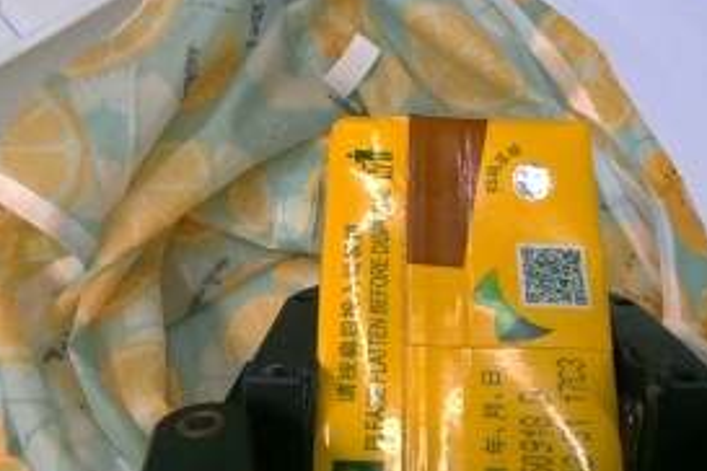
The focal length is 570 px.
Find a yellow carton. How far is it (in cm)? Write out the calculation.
Pixel: (467, 461)
Opposite edges: (319, 344), (609, 344)
Size in pixels = 609 - 319 = 290 px
True size ≈ 4.2 cm
Depth = focal length × true size / size in pixels = 570 × 4.2 / 290 = 8.3 cm
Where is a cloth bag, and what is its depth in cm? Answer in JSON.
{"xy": [97, 283], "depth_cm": 16.7}
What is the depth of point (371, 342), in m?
0.082
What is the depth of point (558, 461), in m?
0.077
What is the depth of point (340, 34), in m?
0.204
